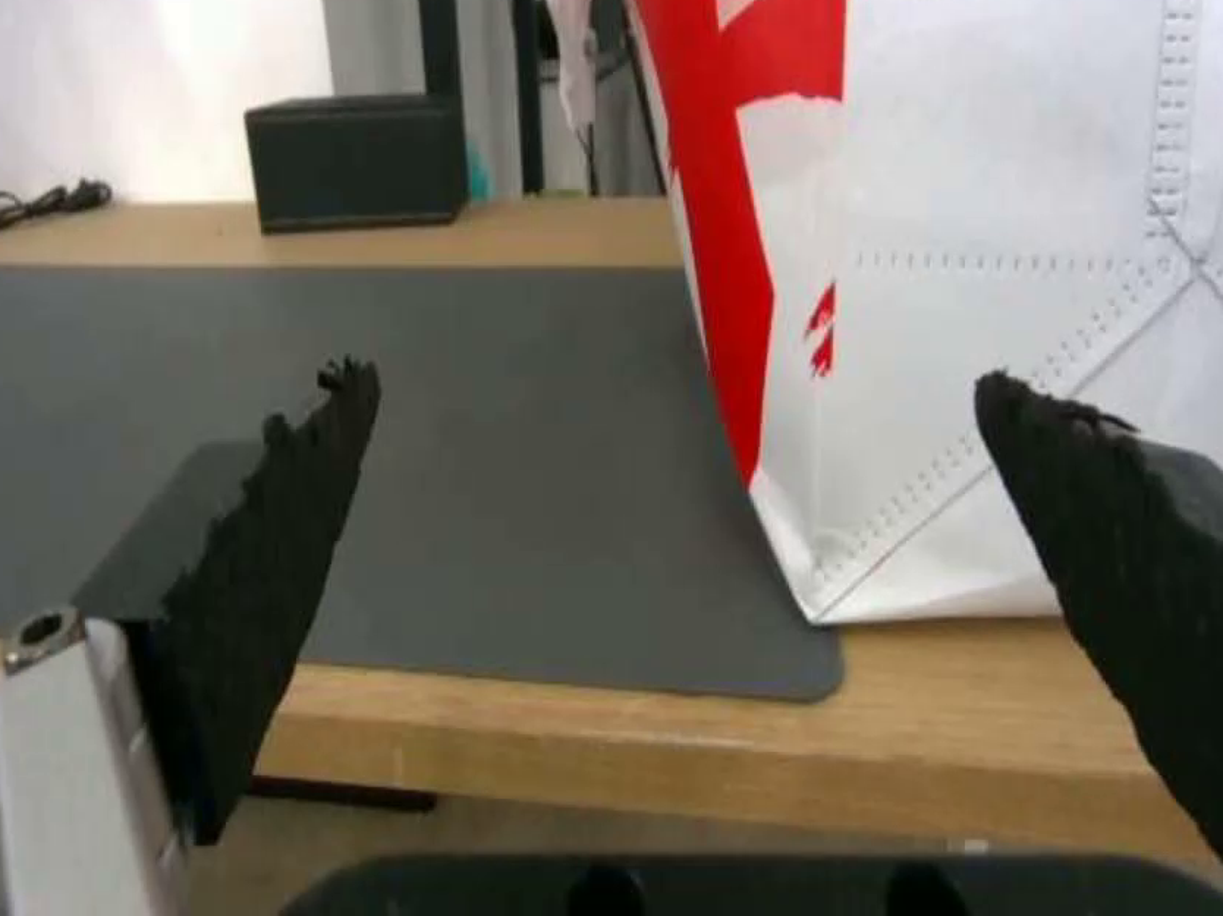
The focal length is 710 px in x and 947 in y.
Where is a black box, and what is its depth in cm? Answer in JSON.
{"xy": [346, 159], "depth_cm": 74.8}
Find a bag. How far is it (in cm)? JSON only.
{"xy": [987, 107], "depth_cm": 22.7}
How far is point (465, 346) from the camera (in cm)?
52.3
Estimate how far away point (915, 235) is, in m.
0.24
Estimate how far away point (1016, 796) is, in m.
0.24
